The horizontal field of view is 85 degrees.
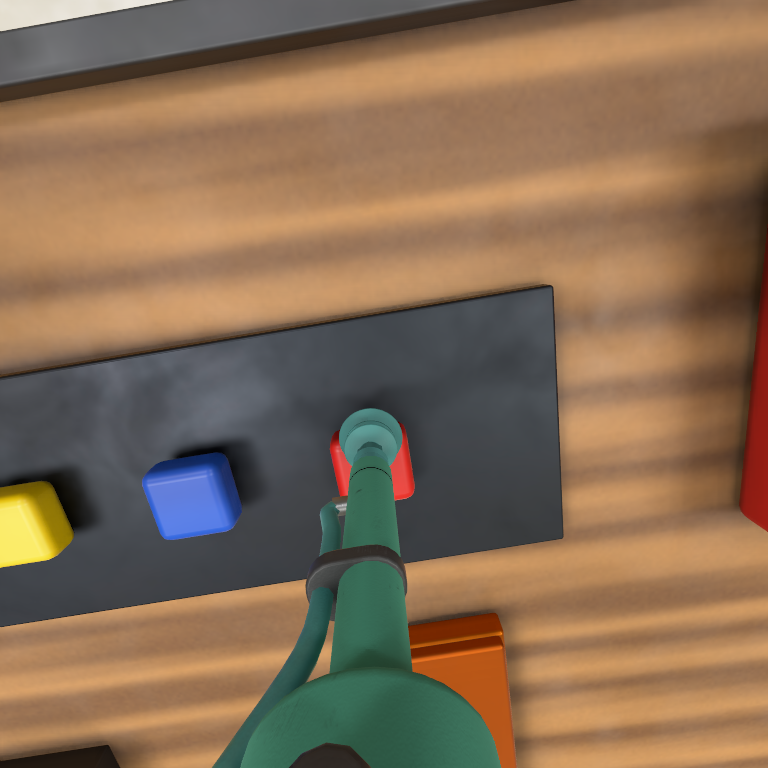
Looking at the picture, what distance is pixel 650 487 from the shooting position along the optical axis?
0.27 meters

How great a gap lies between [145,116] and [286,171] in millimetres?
70

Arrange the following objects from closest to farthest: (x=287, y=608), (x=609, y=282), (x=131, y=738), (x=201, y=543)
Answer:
(x=609, y=282), (x=201, y=543), (x=287, y=608), (x=131, y=738)

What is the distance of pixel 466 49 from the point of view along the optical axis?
0.643 ft

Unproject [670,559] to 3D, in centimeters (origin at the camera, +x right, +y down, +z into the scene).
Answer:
(19.7, 12.1, 28.5)

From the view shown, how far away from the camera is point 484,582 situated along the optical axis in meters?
0.28

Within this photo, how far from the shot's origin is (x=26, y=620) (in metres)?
0.27

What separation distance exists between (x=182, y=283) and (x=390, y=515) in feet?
0.56

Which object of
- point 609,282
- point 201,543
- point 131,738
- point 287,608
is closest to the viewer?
point 609,282

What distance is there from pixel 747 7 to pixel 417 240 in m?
0.18

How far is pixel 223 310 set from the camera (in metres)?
0.23

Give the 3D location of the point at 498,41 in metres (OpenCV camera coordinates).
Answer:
(0.054, -0.161, 0.195)

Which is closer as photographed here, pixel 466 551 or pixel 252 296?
pixel 252 296

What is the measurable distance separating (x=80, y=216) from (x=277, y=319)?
10.9cm

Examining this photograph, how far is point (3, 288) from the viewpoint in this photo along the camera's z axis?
220mm

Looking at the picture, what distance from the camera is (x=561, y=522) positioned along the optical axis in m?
0.26

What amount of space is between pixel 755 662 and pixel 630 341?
28.5 cm

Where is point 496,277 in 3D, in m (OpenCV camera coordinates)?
(0.061, -0.058, 0.227)

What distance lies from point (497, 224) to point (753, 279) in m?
0.15

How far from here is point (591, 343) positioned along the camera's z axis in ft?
0.78

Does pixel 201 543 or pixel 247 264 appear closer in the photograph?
pixel 247 264

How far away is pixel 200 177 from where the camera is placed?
20.8cm

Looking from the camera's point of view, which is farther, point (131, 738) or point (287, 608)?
point (131, 738)
